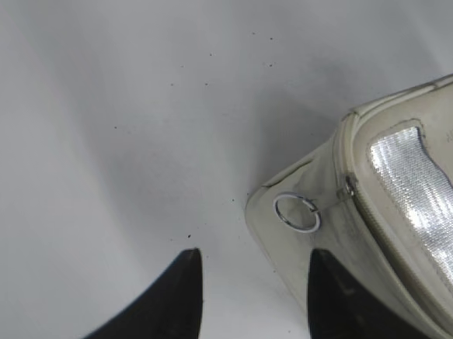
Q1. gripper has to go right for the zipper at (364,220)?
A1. yes

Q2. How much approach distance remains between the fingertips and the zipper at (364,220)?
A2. Roughly 66 mm.

